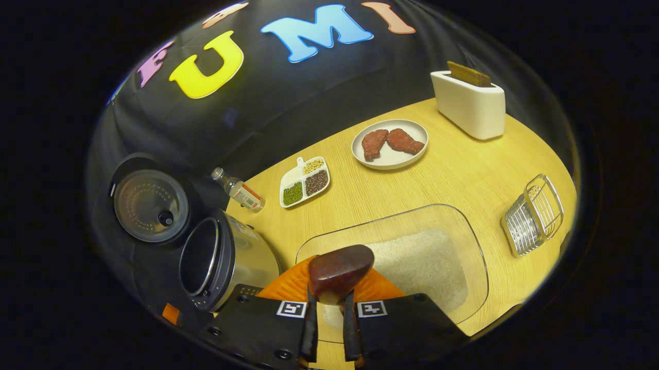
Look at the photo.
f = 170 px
Operator: Estimate how far from the lens pixel (293,123) is. Give it in cm.
Robot: 61.1 cm.
Operator: How far is pixel (221,139) from where the picture was taken? Give it in cm.
Robot: 55.3 cm.
Operator: Depth to pixel (224,144), please. Give it in cm.
Robot: 57.3 cm.
Operator: In this image, is pixel (438,158) over 10 cm away from the camera?
Robot: Yes.
Operator: what depth is pixel (297,88) at
Give it in cm.
Robot: 50.7 cm.
